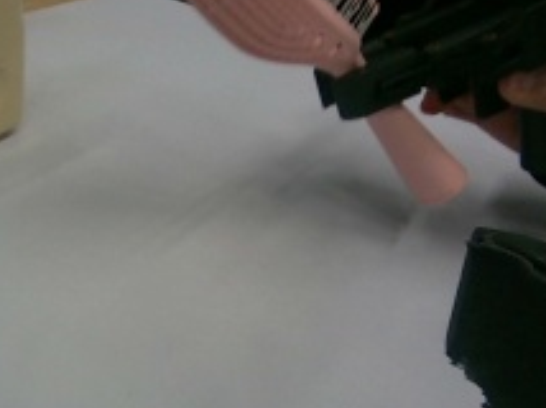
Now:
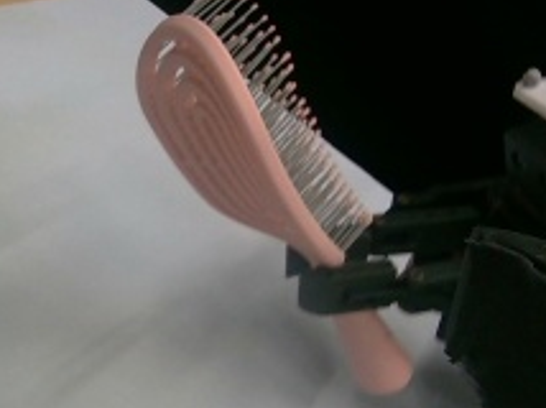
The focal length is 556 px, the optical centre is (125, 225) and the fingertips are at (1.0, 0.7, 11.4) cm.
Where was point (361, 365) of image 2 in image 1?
[409, 171]
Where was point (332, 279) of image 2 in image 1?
[361, 74]
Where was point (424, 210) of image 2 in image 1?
[428, 15]
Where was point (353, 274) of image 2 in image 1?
[379, 63]
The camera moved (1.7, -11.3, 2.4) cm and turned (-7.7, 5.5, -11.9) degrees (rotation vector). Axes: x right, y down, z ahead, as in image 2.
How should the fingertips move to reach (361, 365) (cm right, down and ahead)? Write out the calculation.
Match in image 1: (409, 171)
Lens distortion: small
Corrected for the turn = (409, 171) rotated by (7.7, -5.5, 11.9) degrees = (361, 152)
Parallax in y = 152 - 365 = -213 px
Pixels from centre = 152 - 225 = -73 px
Depth = (focal length × move down - pixels from centre × move ahead) / parallax = (556 × (-11.3) - (-73) × 2.4) / (-213) = (-6282.8 - (-175.2)) / (-213) = -6107.6 / (-213) = 28.7 cm
Right of the camera = (x - centre x) × depth / focal length = (361 - 125) × 28.7 / 556 = 12.2 cm
Down from the camera = (y - centre y) × depth / focal length = (365 - 225) × 28.7 / 556 = 7.2 cm
From the fingertips = (right, down, depth) - fingertips = (12.2, 7.2, 28.7) - (1.0, 0.7, 11.4) = (11.2, 6.5, 17.3) cm
Between the fingers? no
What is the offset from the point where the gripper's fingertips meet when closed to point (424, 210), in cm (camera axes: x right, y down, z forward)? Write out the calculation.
Match in image 1: (428, 15)
Lens distortion: small
Corrected for the turn = (428, 15) rotated by (7.7, -5.5, 11.9) degrees = (420, 2)
Parallax in y = 2 - 210 = -208 px
Pixels from centre = 2 - 225 = -223 px
Depth = (focal length × move down - pixels from centre × move ahead) / parallax = (556 × (-11.3) - (-223) × 2.4) / (-208) = (-6282.8 - (-535.2)) / (-208) = -5747.6 / (-208) = 27.6 cm
Right of the camera ≈ 15.0 cm
Down from the camera ≈ -0.7 cm
From the fingertips = (right, down, depth) - fingertips = (15.0, -0.7, 27.6) - (1.0, 0.7, 11.4) = (14.0, -1.4, 16.2) cm
Between the fingers? no
